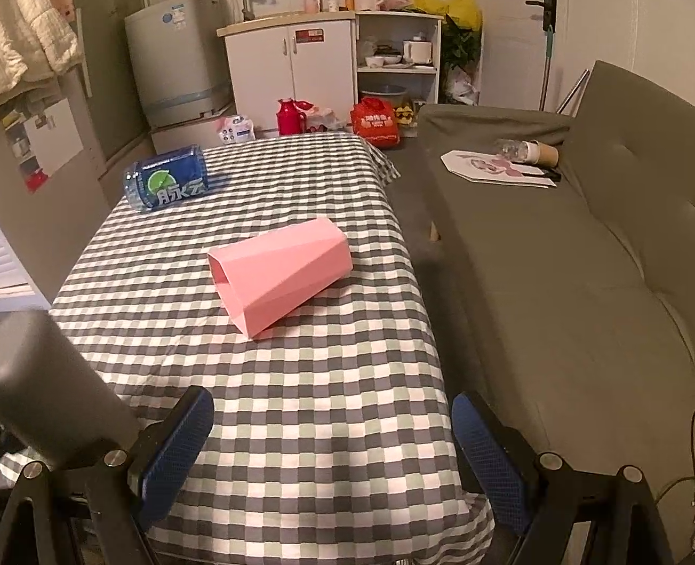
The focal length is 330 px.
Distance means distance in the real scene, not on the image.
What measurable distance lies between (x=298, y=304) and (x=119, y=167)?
179.9 cm

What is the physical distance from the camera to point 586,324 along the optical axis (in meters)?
0.477

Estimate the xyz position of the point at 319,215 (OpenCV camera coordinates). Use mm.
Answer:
(-30, -73, 349)

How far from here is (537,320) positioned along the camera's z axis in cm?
49.4

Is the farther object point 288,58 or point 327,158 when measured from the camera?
point 288,58

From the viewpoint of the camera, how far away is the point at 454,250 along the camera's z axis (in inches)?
28.01

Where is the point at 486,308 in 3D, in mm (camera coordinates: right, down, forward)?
(246, 44, 546)

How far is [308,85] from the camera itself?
1623 millimetres

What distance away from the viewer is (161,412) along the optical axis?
19.3 cm

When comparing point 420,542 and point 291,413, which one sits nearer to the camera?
point 420,542

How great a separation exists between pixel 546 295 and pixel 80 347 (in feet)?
2.272

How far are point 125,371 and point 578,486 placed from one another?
0.948 ft

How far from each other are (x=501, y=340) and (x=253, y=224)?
1.345 ft

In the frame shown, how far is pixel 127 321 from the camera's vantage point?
0.828ft

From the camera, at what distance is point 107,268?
0.309 metres

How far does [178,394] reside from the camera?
204 mm

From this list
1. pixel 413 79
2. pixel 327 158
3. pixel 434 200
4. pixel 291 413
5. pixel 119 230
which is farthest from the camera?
pixel 413 79

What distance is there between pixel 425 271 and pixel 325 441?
2.754ft

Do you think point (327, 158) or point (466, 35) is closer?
point (327, 158)

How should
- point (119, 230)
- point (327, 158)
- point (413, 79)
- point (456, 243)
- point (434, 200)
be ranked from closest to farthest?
point (119, 230), point (327, 158), point (456, 243), point (434, 200), point (413, 79)

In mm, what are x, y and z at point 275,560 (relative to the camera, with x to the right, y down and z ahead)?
(-38, 153, 129)

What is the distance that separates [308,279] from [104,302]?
0.226 meters

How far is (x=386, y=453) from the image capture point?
17.4 cm
